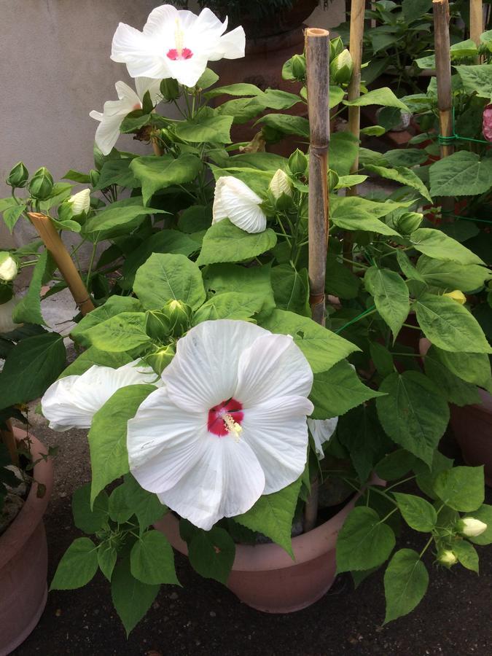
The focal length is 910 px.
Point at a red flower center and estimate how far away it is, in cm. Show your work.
Location: (219, 414)
Edge pixels: (209, 430), (239, 402)
Apparent size = sqrt((239 - 209)^2 + (430 - 402)^2) = 41 px
Real size: about 4.6 cm
Depth = focal length * real size / apparent size = 910 * 4.6 / 41 = 102.1 cm
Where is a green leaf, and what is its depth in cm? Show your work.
Location: (113, 434)
Edge pixels: (91, 503), (130, 385)
Apparent size = sqrt((130 - 91)^2 + (503 - 385)^2) = 124 px
Real size: about 14.3 cm
Depth = focal length * real size / apparent size = 910 * 14.3 / 124 = 104.9 cm
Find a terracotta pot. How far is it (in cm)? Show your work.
Location: (278, 568)
Edge pixels: (173, 546), (334, 568)
Apparent size = sqrt((334 - 173)^2 + (568 - 546)^2) = 162 px
Real size: about 28.5 cm
Depth = focal length * real size / apparent size = 910 * 28.5 / 162 = 160.1 cm
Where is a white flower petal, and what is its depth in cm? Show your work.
Location: (89, 393)
Edge pixels: (44, 414), (149, 367)
Apparent size = sqrt((149 - 44)^2 + (414 - 367)^2) = 115 px
Real size: about 14.1 cm
Depth = focal length * real size / apparent size = 910 * 14.1 / 115 = 111.6 cm
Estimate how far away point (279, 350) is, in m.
0.991
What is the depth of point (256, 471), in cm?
102.6
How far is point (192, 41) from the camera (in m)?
1.328
